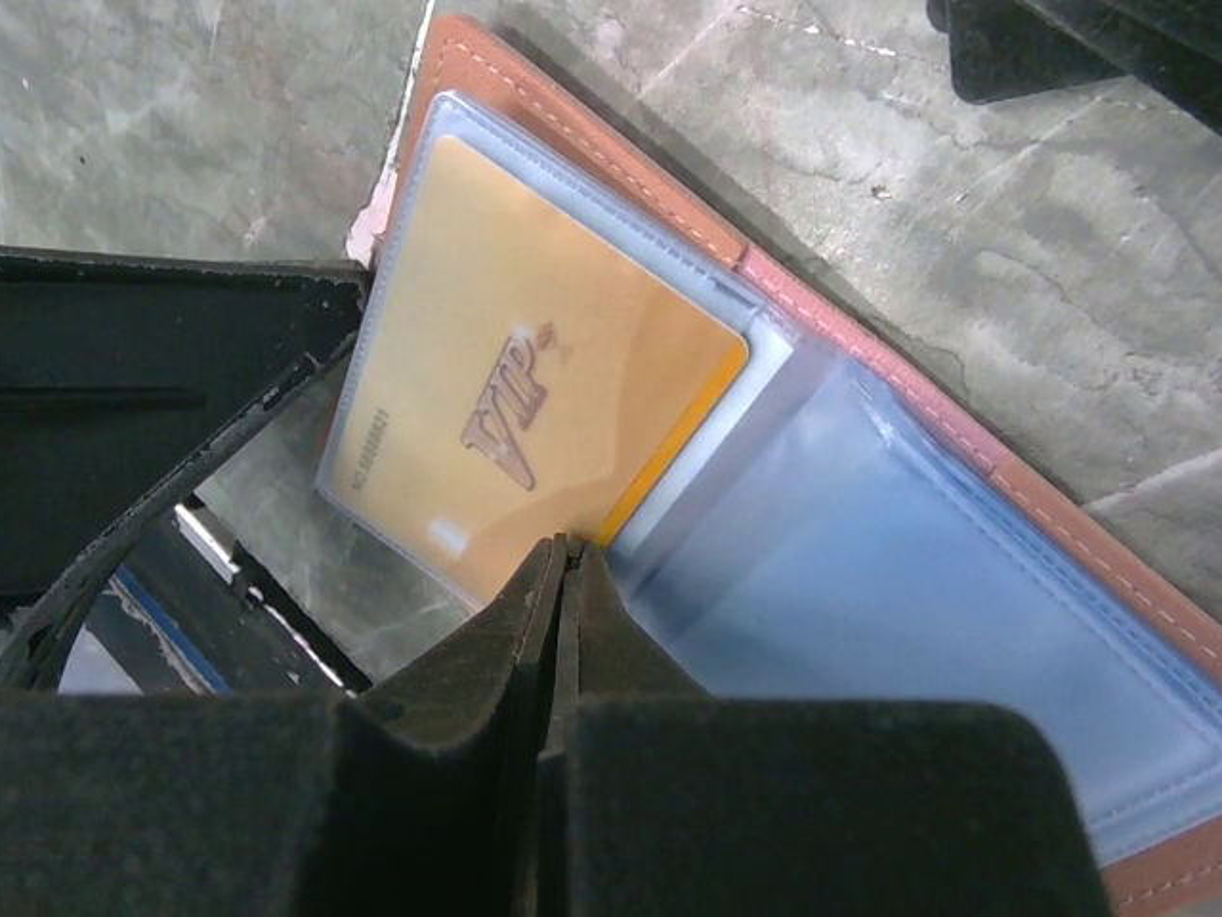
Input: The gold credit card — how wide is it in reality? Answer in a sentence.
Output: The real-world width of the gold credit card is close to 5.8 centimetres.
